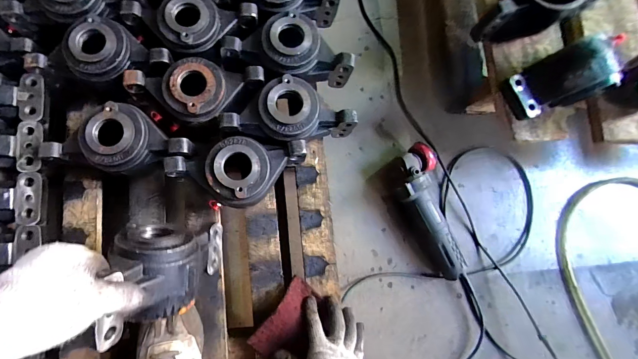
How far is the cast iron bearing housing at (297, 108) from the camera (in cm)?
52.4
